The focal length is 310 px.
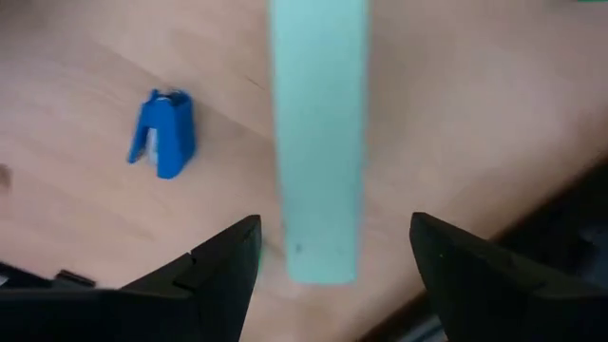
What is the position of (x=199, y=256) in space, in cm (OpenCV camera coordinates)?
(-2.5, 2.0, 7.2)

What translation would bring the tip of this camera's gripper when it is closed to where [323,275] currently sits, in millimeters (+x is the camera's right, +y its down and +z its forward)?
(-4, 21, 8)

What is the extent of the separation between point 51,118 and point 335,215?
150 mm

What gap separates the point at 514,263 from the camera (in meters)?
0.067

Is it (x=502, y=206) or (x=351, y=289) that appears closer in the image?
(x=502, y=206)

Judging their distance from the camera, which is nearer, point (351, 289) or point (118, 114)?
point (118, 114)

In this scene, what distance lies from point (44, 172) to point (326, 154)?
0.169m

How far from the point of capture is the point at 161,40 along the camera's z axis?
0.127 metres

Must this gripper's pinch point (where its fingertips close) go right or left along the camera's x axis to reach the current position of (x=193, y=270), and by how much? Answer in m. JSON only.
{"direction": "left", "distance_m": 0.034}

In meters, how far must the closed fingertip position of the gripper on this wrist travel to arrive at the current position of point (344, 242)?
0.007

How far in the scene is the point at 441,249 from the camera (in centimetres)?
8.5

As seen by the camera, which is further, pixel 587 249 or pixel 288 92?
pixel 587 249

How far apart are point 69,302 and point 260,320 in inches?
8.62

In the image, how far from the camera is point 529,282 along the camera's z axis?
0.060 meters

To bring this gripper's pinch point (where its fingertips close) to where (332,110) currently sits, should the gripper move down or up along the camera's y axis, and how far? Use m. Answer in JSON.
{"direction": "up", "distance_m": 0.037}

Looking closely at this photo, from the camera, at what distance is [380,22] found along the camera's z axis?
11.8 centimetres

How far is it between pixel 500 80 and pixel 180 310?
140mm

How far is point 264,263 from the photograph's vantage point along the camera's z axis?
197 mm

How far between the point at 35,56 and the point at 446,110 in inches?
7.20

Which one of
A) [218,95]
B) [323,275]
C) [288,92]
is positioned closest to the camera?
[288,92]

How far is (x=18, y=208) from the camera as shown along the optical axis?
7.34 inches

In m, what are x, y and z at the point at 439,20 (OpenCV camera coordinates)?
(0.051, -0.058, 0.116)

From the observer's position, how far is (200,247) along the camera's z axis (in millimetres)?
77

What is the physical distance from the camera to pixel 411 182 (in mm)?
156

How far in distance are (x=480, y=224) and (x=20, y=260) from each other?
301 millimetres

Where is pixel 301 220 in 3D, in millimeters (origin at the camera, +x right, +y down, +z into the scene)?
(-1, 17, 106)

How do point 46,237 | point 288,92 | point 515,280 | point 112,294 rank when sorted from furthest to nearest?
point 46,237, point 288,92, point 515,280, point 112,294
